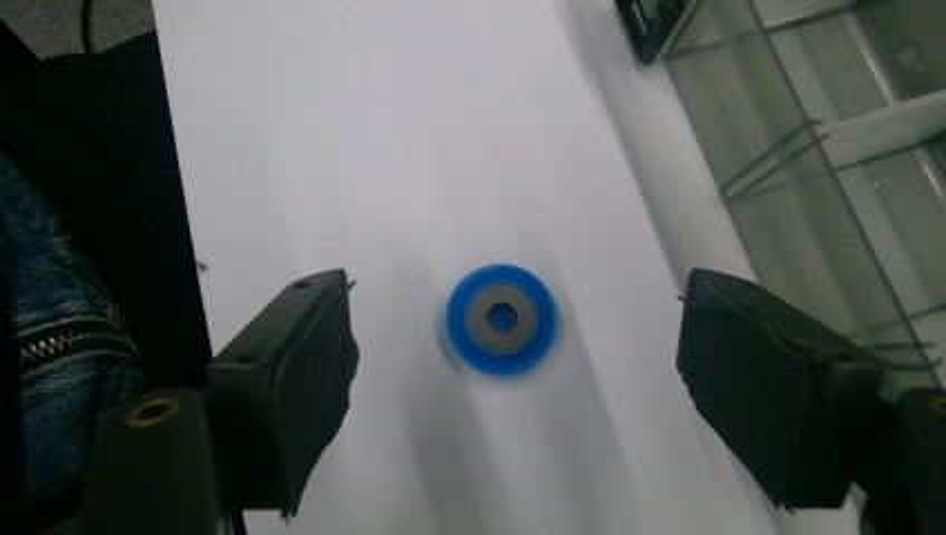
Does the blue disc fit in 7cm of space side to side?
yep
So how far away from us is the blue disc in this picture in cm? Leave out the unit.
13
